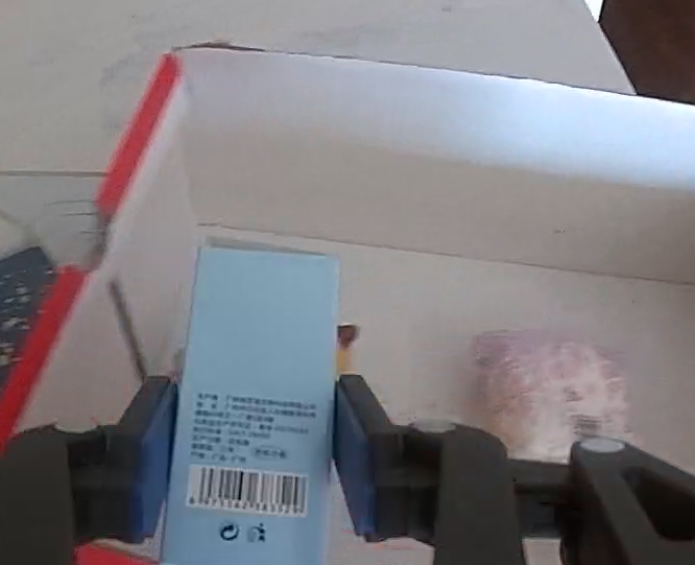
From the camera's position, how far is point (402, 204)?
368 millimetres

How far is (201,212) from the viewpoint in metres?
0.390

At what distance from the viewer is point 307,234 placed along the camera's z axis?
0.393 metres

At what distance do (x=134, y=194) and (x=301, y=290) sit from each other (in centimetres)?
15.1

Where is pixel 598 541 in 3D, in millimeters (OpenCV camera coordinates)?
(28, 28, 79)

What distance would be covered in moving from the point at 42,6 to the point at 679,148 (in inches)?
17.97

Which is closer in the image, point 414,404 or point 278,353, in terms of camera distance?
point 278,353

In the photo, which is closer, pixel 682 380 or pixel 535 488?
pixel 535 488

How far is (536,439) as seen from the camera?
281 mm

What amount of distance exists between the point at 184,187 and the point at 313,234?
70 mm

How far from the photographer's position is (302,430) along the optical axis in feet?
0.454

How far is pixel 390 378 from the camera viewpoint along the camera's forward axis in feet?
1.139

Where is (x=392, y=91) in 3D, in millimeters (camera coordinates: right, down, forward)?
(20, -80, 321)

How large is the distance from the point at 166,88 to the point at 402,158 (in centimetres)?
10.9

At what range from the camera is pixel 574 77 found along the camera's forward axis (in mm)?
492

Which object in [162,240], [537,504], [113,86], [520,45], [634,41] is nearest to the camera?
[537,504]

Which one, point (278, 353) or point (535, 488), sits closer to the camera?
point (535, 488)

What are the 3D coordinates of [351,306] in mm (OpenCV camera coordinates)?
(2, 11, 371)

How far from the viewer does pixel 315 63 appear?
12.37 inches

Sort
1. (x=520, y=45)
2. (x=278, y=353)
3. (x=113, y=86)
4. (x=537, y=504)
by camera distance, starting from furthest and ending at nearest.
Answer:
(x=520, y=45), (x=113, y=86), (x=278, y=353), (x=537, y=504)

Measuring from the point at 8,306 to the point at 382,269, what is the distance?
0.188 metres

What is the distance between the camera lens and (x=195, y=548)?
125mm

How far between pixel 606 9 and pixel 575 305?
1806 mm
